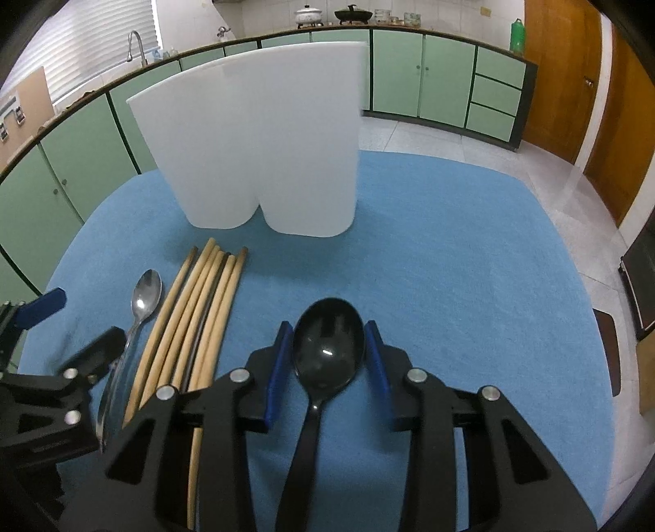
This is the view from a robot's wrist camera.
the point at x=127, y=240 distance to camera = 196 mm
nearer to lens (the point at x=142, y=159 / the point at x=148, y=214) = the point at x=148, y=214
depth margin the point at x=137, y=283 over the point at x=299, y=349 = 55 mm
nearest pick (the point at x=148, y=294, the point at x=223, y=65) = the point at x=223, y=65
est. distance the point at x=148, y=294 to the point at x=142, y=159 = 1372 mm
